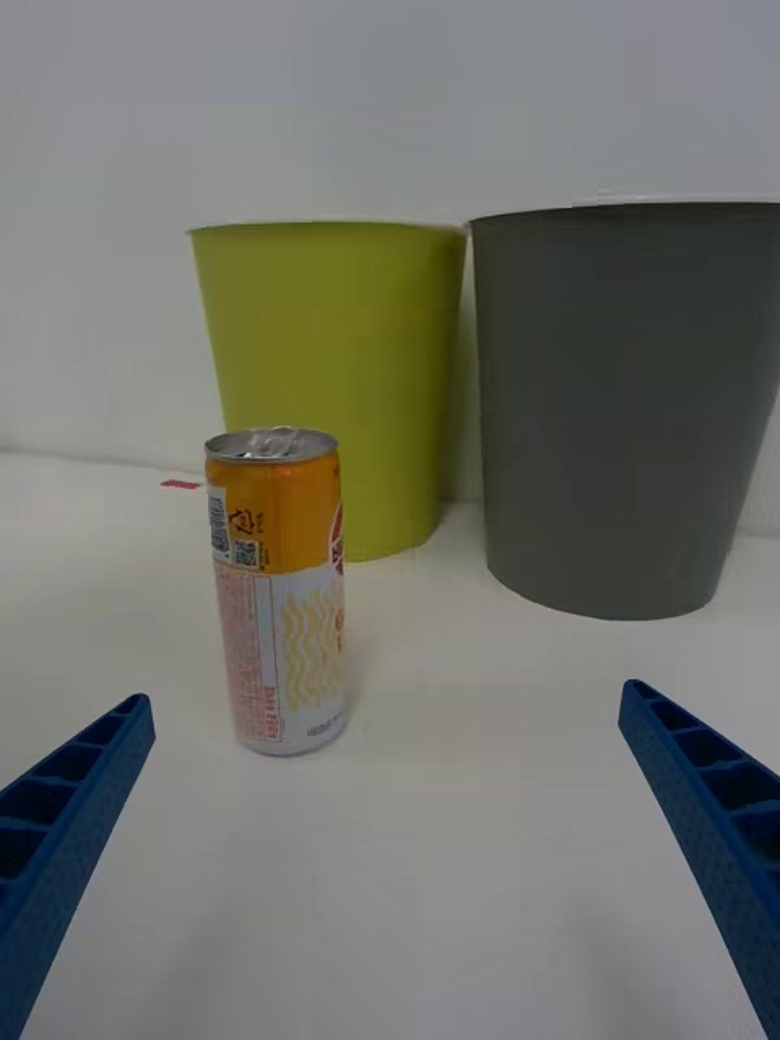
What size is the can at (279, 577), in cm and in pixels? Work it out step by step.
True span ≈ 13.7 cm
Edges: (269, 428), (292, 752)
Span in the image = √((292 − 269)² + (752 − 428)²) = 325 px
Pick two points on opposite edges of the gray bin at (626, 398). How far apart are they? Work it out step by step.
True span ≈ 23.0 cm
Edges: (625, 205), (625, 618)
Span in the image = 618 − 205 = 413 px
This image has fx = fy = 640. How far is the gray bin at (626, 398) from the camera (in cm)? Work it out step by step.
Depth = focal length × true span / span in the image = 640 × 23.0 / 413 = 35.6 cm
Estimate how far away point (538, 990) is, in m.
0.18
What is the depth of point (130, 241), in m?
0.63
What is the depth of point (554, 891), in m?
0.21
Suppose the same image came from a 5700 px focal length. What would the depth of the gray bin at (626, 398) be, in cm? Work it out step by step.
Depth = focal length × true span / span in the image = 5700 × 23.0 / 413 = 317.4 cm
